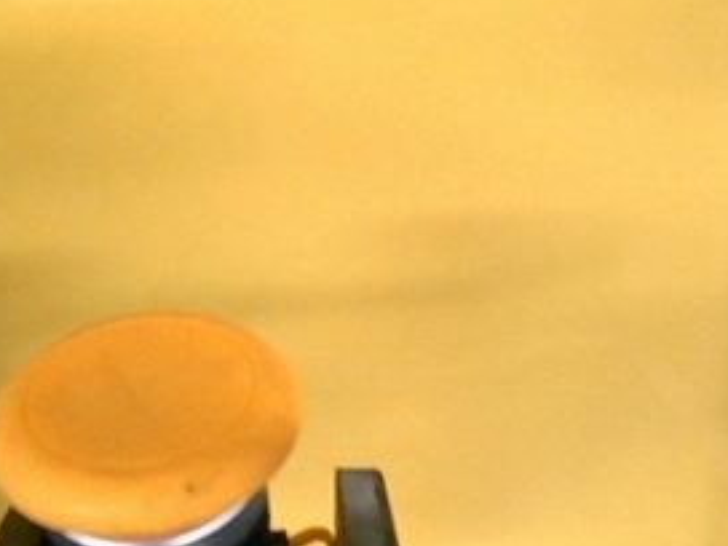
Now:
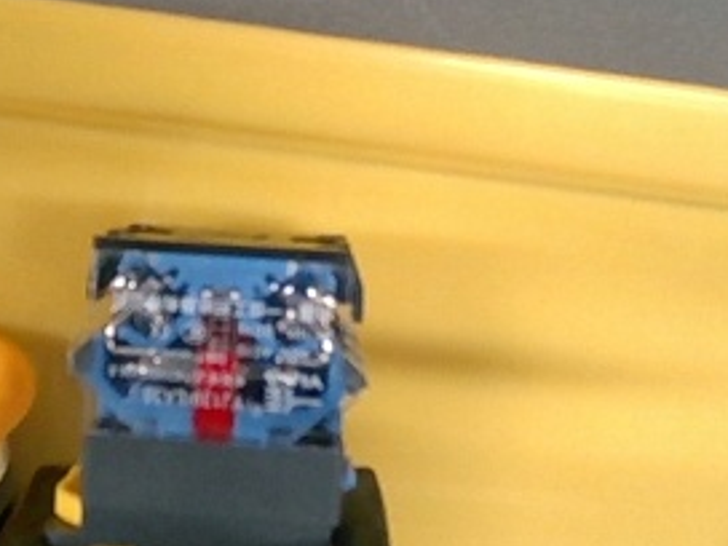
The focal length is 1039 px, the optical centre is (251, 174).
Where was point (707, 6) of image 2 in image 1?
out of view
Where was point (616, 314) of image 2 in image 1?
[622, 52]
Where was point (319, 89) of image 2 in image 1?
out of view
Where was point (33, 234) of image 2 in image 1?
[148, 80]
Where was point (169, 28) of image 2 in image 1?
out of view
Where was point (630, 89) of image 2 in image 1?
out of view
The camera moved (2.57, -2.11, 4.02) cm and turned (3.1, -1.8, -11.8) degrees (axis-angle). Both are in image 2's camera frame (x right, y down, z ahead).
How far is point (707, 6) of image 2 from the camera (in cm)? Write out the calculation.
Same point in image 1: out of view, so can't triangulate
Depth by eye ≈ 16.9 cm
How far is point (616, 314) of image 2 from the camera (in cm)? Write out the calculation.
Same point in image 1: (622, 52)
Lens distortion: small
Corrected for the turn = (622, 52) rotated by (-3.1, 1.8, 11.8) degrees = (669, 190)
Disparity in y = 190 - 314 = -124 px
Pixels from centre = 190 - 174 = 16 px
Depth = (focal length × move down - pixels from centre × move ahead) / disparity = (1039 × (-2.11) - 16 × 4.02) / (-124) = (-2192.29 - 64.32) / (-124) = -2256.61 / (-124) = 18.2 cm
